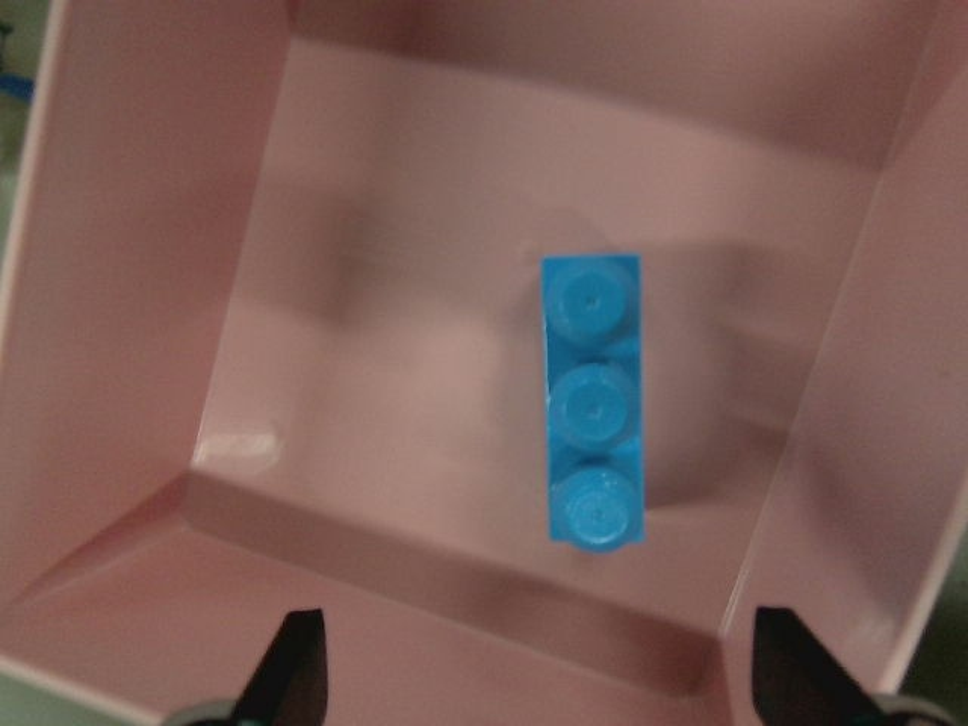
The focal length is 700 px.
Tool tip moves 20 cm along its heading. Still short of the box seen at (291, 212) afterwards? no
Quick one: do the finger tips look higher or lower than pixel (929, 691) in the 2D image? higher
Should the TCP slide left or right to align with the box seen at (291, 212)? left
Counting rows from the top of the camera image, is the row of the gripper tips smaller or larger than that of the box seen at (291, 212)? larger
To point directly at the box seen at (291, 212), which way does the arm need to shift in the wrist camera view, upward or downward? up
